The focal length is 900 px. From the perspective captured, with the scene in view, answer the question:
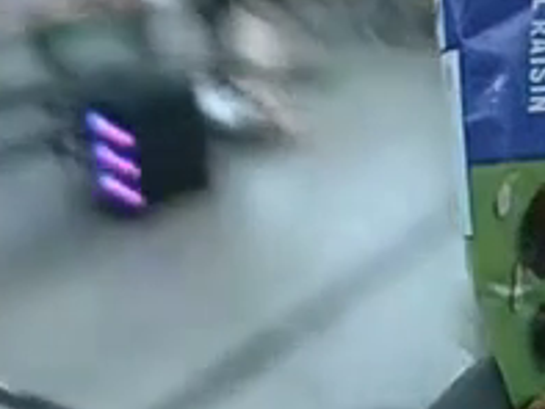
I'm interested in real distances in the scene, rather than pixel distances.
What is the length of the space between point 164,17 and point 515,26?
4145 mm

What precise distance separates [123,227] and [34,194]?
1.312 feet

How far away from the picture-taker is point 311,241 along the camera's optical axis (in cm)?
348.9

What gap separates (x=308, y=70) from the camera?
466.4 centimetres

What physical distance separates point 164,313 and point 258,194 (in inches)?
41.74

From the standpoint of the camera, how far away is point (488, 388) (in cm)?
9.0

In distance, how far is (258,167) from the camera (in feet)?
13.874

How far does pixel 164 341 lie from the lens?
288.6 centimetres

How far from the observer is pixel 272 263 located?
10.933ft

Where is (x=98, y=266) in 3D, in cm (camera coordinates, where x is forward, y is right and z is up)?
(346.4, -59.6, -22.9)

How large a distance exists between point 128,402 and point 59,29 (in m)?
1.807

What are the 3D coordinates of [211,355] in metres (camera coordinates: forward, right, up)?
(2.770, -0.167, -0.450)

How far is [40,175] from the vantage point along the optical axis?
401.2 centimetres

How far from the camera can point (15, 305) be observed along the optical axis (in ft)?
10.632

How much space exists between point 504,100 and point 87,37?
12.961 feet

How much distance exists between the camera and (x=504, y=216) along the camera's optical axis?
79mm

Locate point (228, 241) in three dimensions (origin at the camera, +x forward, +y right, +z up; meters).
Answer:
(3.557, -0.149, -0.145)
